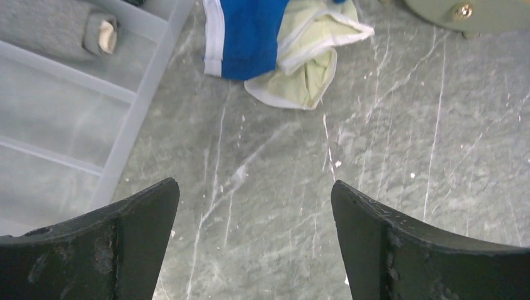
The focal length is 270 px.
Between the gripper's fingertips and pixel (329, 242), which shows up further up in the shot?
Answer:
The gripper's fingertips
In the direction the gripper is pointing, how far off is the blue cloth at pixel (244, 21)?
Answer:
215 millimeters
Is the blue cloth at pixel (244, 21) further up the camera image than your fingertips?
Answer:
Yes
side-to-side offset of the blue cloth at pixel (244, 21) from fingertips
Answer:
Left 18 millimeters
